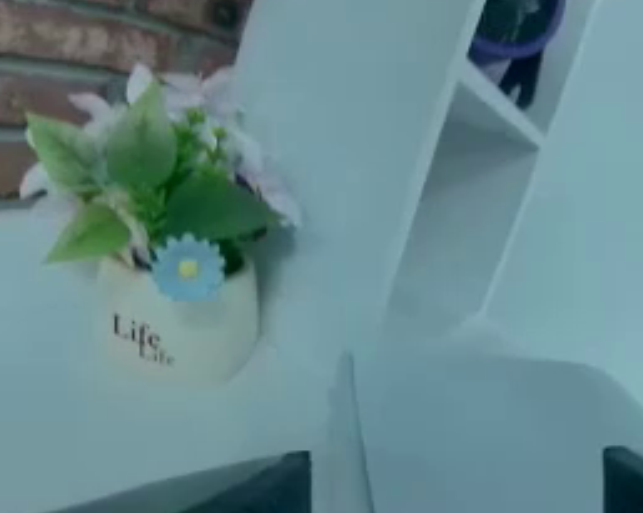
Pixel (422, 277) or pixel (230, 220), farther from camera?
Answer:
Pixel (422, 277)
What distance is pixel (419, 26) from the camera at (cm)? Roughly is fine.
Answer:
Approx. 21 cm
what depth is pixel (619, 265) at
(Unit: cm) Roughly is fine.
Answer:
Approx. 44 cm
